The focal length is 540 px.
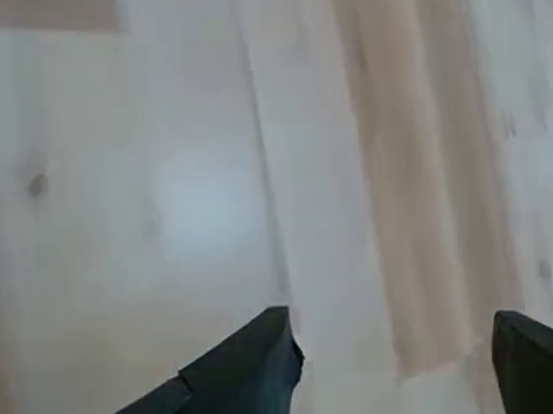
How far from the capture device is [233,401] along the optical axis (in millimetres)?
70

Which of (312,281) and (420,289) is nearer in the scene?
(312,281)

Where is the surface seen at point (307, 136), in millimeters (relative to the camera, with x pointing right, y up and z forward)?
(13, 28, 217)

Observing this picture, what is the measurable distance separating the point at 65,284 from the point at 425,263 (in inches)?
5.63

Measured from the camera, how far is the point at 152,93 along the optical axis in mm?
194

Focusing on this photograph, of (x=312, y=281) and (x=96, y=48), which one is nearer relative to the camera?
(x=96, y=48)

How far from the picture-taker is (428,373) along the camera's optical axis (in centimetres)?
22.6

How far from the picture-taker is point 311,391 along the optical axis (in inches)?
7.95

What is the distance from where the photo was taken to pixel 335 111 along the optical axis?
0.735ft

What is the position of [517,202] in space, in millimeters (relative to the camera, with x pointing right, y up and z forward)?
(123, 3, 263)

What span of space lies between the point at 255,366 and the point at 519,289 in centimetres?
21.6

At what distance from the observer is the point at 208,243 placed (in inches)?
7.65

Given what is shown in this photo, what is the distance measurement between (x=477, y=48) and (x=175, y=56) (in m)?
0.15

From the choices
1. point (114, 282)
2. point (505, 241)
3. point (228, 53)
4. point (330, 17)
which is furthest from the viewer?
point (505, 241)

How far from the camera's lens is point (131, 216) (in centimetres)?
18.5

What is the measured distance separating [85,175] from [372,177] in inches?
4.38

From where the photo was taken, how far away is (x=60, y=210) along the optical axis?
176 mm

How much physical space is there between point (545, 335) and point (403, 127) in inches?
6.45

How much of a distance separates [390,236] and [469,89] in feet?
0.29

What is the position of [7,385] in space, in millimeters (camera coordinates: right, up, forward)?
(-77, -52, 164)

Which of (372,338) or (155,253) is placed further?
(372,338)

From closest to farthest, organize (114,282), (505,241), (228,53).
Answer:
(114,282)
(228,53)
(505,241)

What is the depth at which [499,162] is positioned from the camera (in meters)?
0.26
